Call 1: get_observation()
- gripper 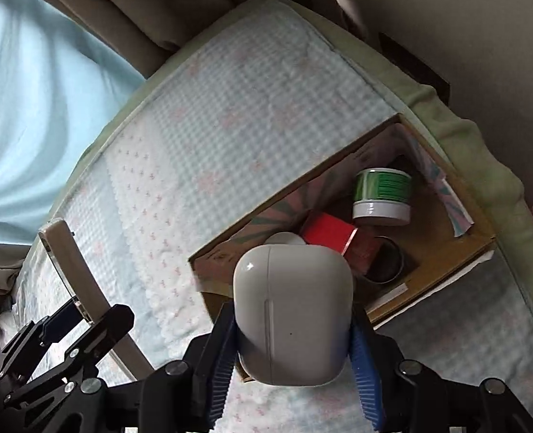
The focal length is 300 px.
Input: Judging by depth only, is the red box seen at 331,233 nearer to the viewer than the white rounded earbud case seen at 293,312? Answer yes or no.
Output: No.
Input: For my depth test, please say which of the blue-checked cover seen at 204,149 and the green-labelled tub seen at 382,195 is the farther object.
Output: blue-checked cover
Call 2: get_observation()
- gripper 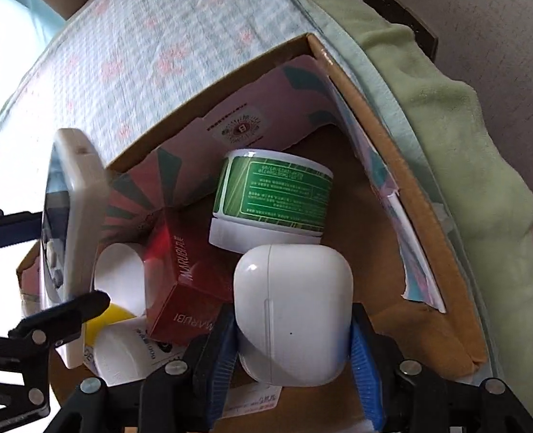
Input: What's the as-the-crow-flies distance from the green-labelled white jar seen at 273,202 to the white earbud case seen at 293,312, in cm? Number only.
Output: 6.8
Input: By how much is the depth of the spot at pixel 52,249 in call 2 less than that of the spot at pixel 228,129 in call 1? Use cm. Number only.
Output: 38.8
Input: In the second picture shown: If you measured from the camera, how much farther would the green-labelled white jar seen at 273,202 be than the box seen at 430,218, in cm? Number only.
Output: 5.4
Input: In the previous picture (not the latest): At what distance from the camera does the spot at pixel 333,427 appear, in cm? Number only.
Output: 32.4
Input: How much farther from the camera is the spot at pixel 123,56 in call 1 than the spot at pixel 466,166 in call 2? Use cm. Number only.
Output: 45.8
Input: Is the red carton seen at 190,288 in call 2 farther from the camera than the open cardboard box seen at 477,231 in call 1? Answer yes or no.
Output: No.
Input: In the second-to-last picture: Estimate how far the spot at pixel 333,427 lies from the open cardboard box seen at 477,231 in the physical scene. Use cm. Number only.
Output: 31.6
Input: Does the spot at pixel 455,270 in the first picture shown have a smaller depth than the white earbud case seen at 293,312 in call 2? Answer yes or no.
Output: No.
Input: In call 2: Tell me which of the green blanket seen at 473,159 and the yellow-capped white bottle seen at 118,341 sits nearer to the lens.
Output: yellow-capped white bottle
